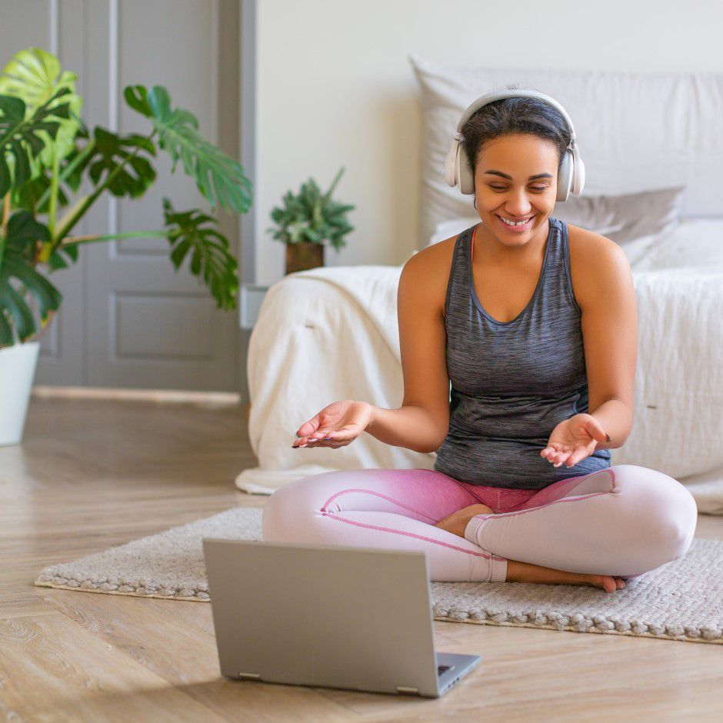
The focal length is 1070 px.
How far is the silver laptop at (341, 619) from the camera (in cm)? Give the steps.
Endpoints: (214, 638), (479, 657)
True span ≈ 27.8 cm
Span in the image = sqrt((479 - 214)^2 + (657 - 638)^2) = 266 px
Distance from the camera = focal length * true span / span in the image = 1070 * 27.8 / 266 = 111.8 cm
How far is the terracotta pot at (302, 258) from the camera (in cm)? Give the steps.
Endpoints: (285, 258), (324, 258)
True span ≈ 13.8 cm
Span in the image = 324 - 285 = 39 px
Distance from the camera = focal length * true span / span in the image = 1070 * 13.8 / 39 = 378.6 cm
